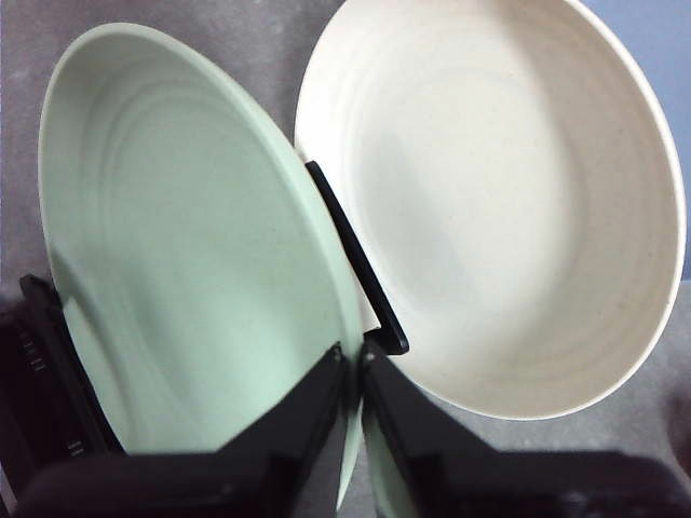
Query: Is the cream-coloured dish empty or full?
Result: Empty
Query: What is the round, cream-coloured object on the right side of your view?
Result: A shallow dish
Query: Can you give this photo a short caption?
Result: Gripper at a pale green dish beside a cream one
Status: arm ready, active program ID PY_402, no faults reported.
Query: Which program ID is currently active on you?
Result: The active program ID is PY_402.
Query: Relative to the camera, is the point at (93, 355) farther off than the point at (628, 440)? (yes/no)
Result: No.
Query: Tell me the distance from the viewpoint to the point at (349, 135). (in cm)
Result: 26.9
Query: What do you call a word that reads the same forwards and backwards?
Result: A word that reads the same in both directions is called a palindrome.
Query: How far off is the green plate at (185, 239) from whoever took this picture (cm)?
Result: 18.8
